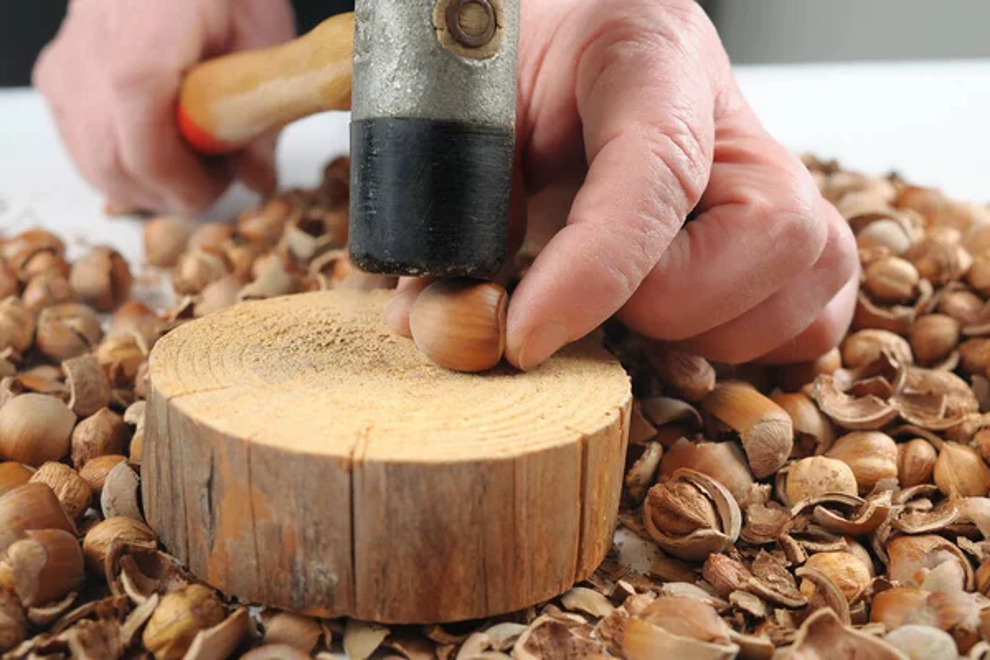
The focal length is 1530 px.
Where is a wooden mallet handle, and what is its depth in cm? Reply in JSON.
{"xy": [268, 88], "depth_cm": 41.9}
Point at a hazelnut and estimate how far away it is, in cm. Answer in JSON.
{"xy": [461, 324], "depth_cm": 32.8}
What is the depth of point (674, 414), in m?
0.380
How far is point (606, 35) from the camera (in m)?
0.369
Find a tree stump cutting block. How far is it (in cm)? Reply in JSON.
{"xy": [377, 466], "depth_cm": 29.5}
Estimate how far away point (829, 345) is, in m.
0.409
